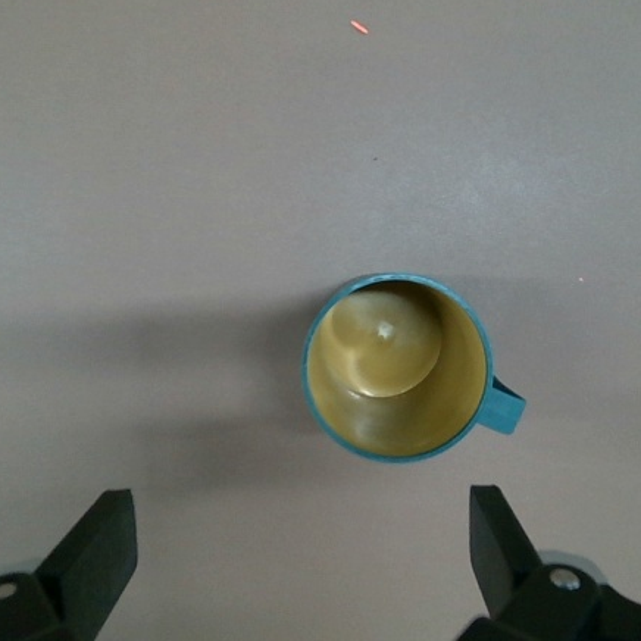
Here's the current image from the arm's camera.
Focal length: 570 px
**Question:** If a text caption were centered exactly between the cup and the handle, on which side of the caption would the handle be: left or right?
A. left
B. right
**Answer:** B.

**Question:** Suppose the picture is mirrored top-to-bottom. Is the handle then to the right or left of the cup?
A. right
B. left
**Answer:** A.

